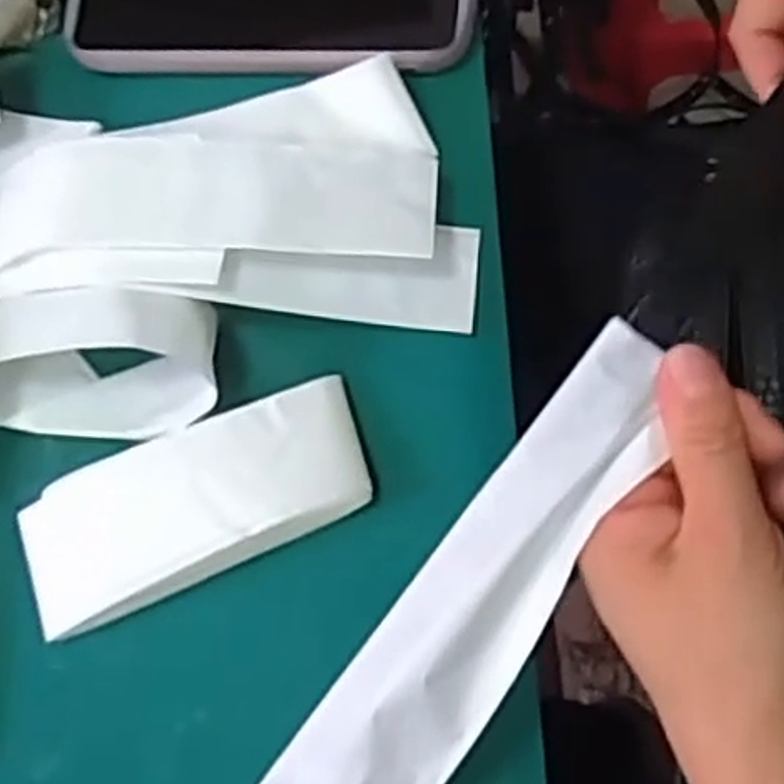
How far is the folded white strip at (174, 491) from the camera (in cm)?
36.4
